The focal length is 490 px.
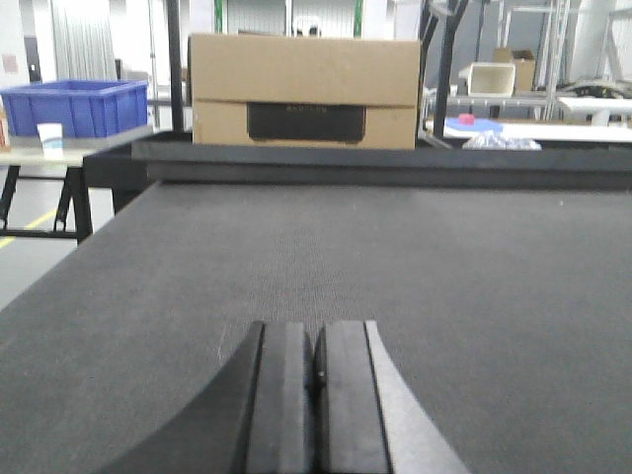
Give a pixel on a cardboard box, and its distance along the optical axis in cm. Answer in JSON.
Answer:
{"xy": [303, 92], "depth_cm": 95.6}

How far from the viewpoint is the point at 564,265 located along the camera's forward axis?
0.622 metres

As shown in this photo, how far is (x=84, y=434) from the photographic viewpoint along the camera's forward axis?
12.88 inches

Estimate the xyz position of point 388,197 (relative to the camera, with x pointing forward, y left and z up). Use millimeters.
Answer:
(914, -159, 33)

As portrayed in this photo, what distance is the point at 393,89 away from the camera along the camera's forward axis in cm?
96.2

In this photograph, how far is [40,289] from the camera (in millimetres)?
527

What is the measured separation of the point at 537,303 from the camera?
0.519 meters

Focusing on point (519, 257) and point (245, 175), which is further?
point (245, 175)

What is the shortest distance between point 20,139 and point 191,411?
64.61 inches

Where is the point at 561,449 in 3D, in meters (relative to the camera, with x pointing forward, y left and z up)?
(0.323, -0.170, -0.155)

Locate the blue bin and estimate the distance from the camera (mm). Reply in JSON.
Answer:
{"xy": [78, 108], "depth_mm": 1451}

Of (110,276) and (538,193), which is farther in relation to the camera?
(538,193)

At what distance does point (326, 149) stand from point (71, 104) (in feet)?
2.955

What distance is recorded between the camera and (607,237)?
0.727 m

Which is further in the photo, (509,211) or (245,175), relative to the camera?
(245,175)

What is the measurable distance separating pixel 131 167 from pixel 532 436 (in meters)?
1.182

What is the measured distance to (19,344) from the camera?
42.6cm

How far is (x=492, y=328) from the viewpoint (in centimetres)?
46.9

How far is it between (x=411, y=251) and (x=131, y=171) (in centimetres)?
91.5
